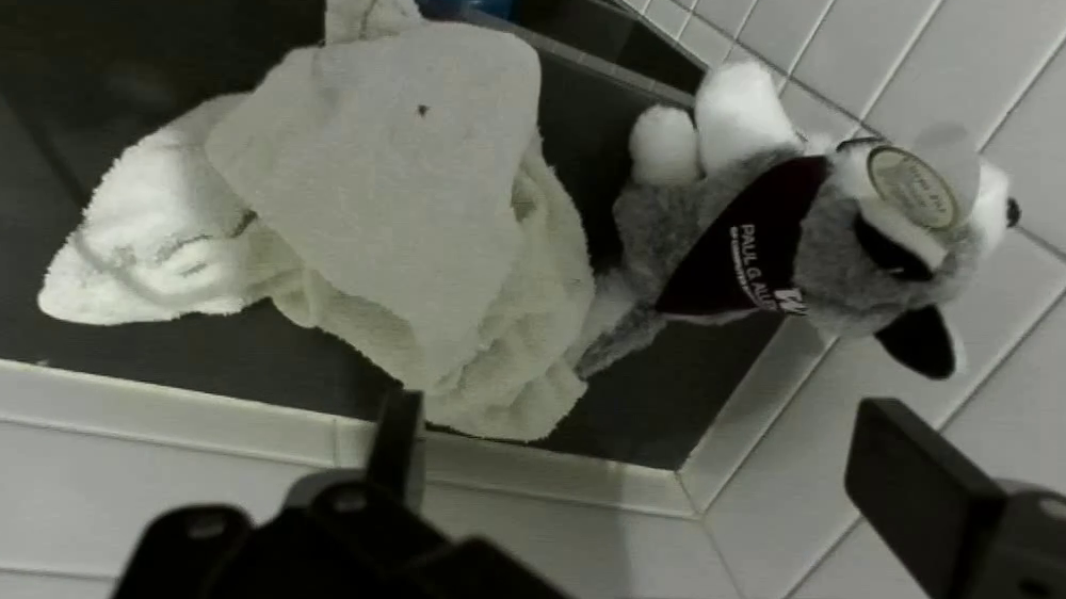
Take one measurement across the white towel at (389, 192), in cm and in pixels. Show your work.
True span ≈ 17.6 cm
Edges: (162, 129), (586, 248)
Span in the image = sqrt((586 - 162)^2 + (248 - 129)^2) = 440 px
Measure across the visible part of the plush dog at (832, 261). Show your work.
True span ≈ 14.3 cm
Edges: (615, 206), (958, 293)
Span in the image = sqrt((958 - 615)^2 + (293 - 206)^2) = 354 px
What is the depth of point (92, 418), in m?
0.342
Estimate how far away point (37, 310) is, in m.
0.336
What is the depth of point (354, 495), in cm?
11.3
